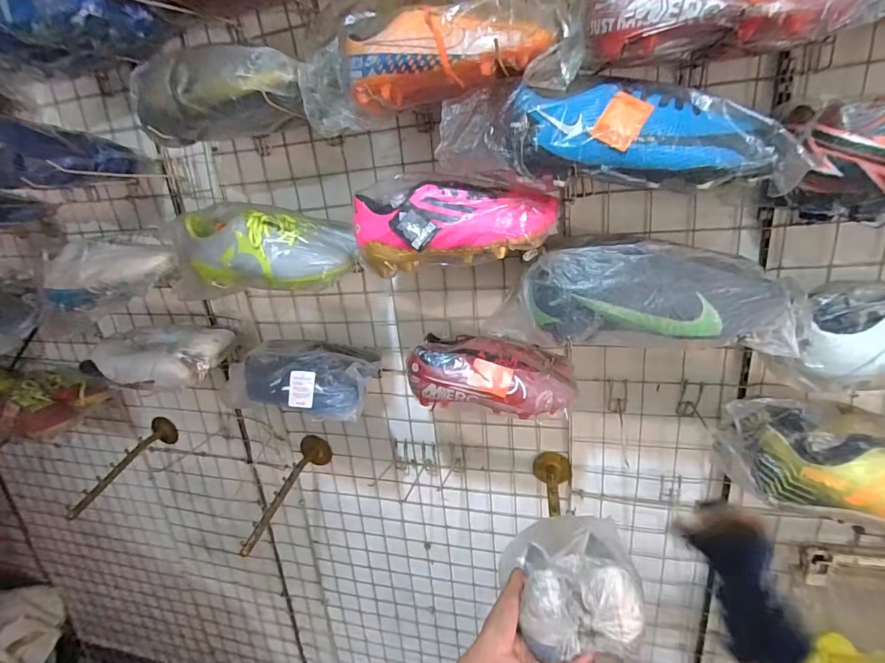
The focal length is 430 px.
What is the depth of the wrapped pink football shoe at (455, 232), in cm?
53.9
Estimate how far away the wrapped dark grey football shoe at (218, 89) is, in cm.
53.8
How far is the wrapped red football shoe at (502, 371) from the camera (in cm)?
62.6
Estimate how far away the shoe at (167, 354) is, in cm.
77.5
